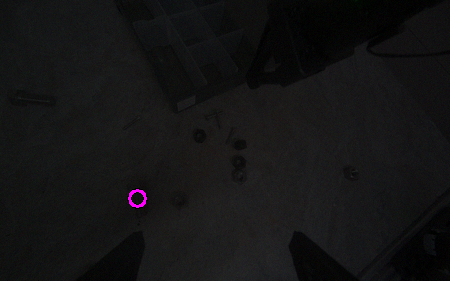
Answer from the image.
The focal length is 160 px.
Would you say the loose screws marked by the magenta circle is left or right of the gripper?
left

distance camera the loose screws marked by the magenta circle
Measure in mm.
229

